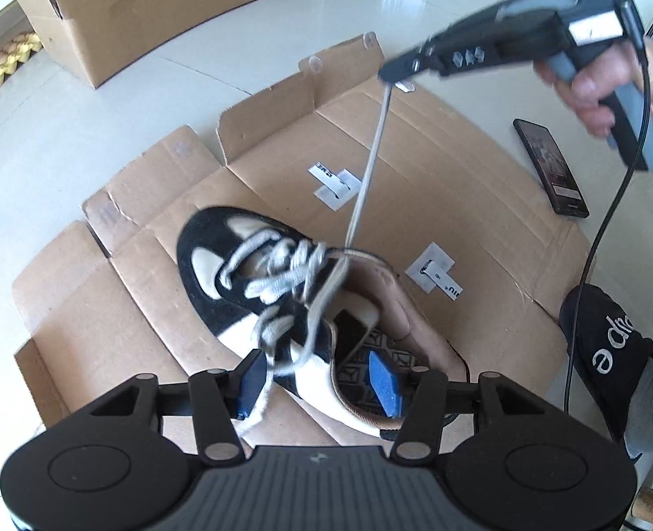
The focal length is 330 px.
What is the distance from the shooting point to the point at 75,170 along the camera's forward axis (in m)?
0.32

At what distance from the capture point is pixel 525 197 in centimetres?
34.2

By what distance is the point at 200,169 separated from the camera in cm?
31.0

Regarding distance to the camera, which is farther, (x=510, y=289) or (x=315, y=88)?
(x=315, y=88)

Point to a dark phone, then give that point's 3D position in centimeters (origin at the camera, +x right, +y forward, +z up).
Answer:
(550, 167), at (31.2, 36.0, 13.9)

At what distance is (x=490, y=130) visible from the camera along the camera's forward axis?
0.39m

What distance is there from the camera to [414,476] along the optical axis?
4.9 centimetres

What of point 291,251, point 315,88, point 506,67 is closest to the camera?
point 291,251

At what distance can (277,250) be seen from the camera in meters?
0.21

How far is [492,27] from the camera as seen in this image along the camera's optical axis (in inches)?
4.65

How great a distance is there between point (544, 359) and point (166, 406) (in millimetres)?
331

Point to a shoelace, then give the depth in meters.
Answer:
[371,161], 0.332 meters

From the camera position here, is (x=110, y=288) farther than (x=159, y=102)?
No

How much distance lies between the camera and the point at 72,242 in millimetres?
261

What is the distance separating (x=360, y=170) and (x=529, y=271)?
21.4cm

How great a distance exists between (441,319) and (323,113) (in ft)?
0.88

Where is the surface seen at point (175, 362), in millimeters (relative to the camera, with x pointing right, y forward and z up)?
(-126, 244, -80)

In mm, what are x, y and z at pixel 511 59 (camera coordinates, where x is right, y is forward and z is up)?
(93, 119, 104)

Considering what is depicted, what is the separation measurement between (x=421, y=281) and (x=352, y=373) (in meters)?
0.11
